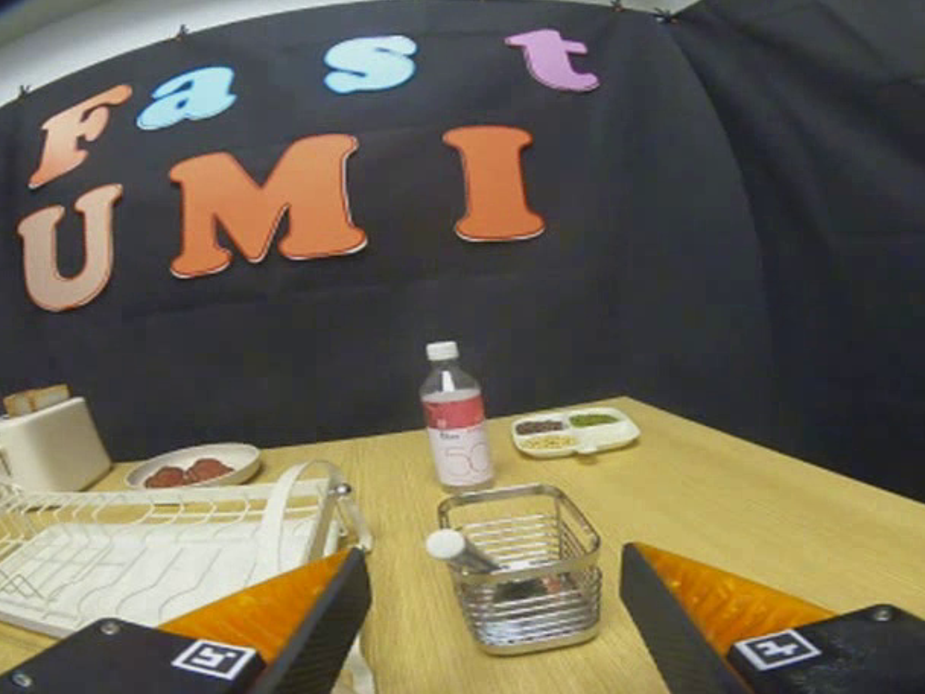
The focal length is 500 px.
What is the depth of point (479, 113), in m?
0.744
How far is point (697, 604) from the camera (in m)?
0.102
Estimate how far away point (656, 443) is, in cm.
55.7
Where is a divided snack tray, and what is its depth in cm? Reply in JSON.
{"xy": [574, 431], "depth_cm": 60.6}
